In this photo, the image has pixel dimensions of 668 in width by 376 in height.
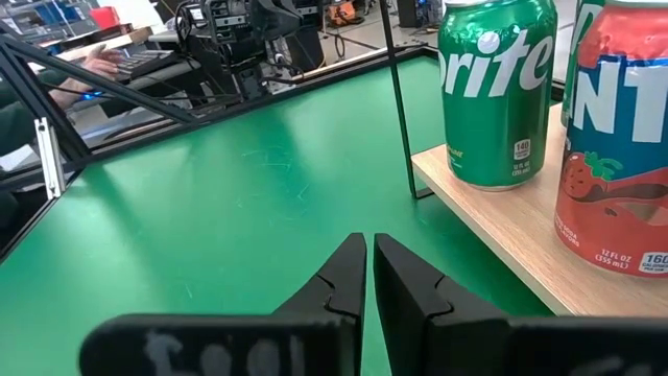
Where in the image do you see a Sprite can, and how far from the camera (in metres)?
[496,94], 0.193 metres

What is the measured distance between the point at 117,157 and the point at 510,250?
2.297 feet

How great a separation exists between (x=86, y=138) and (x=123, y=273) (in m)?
0.552

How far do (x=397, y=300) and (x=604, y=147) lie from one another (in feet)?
0.423

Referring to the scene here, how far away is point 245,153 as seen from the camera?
0.516m

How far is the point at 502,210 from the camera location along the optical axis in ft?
0.729

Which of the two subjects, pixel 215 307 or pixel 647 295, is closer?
pixel 647 295

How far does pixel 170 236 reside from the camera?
37.9 centimetres

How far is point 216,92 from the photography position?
1.070 m

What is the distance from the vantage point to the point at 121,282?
0.332 metres

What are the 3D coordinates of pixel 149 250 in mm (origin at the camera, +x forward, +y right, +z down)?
(365, -206, 67)

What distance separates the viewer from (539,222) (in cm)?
20.6

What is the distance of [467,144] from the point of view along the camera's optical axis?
0.224 meters

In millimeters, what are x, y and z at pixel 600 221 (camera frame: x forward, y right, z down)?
(160, 125, 16)

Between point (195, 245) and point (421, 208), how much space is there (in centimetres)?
23.4

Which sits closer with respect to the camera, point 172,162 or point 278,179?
point 278,179

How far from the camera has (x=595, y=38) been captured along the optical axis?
13.2 cm

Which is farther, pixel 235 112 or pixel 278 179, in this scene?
pixel 235 112
